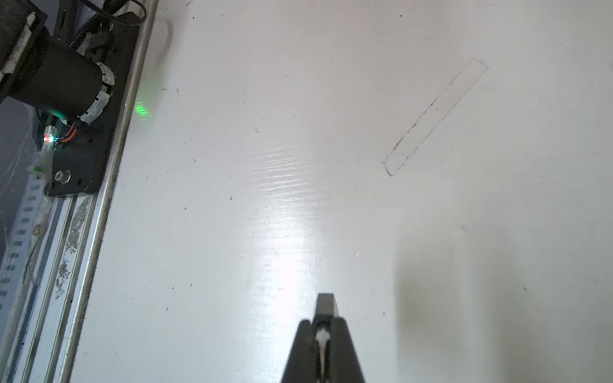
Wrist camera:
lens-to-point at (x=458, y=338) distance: 15.6 centimetres
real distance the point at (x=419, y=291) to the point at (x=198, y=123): 22.1 centimetres
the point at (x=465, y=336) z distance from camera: 15.5 centimetres
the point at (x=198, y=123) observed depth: 27.1 centimetres
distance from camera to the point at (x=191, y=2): 32.1 centimetres
